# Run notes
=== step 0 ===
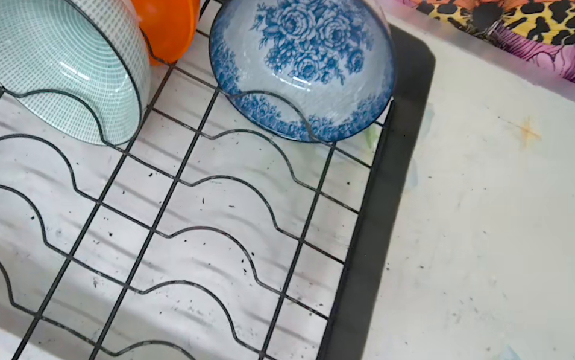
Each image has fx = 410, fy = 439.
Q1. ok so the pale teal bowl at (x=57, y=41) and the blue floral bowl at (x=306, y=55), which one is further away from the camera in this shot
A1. The more distant is the blue floral bowl.

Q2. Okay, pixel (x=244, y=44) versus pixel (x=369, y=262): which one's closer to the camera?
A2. Pixel (x=369, y=262).

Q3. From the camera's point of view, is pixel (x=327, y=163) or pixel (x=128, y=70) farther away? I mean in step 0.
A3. Looks like pixel (x=327, y=163).

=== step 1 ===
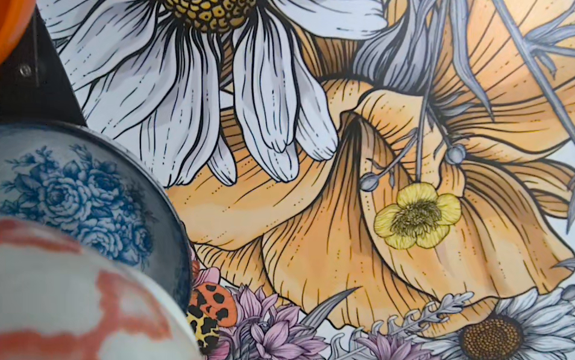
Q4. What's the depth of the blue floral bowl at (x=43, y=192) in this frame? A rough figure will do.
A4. About 181 millimetres.

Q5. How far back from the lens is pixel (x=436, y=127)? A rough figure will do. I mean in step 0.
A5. I'd estimate 365 millimetres.

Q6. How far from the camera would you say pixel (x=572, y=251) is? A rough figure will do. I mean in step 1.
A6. It's about 368 millimetres away.

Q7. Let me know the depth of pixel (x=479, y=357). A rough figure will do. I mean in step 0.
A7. Approximately 307 millimetres.

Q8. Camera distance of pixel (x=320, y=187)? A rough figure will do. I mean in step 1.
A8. Close to 342 millimetres.

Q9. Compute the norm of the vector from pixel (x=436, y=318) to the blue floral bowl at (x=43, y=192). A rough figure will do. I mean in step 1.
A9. The distance is about 348 millimetres.

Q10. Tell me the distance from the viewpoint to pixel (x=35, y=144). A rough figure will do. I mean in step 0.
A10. Roughly 250 millimetres.

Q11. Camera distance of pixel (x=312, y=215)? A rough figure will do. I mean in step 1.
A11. Its depth is about 352 millimetres.

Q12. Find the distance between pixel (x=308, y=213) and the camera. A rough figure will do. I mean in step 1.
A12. Pixel (x=308, y=213) sits about 352 millimetres away.

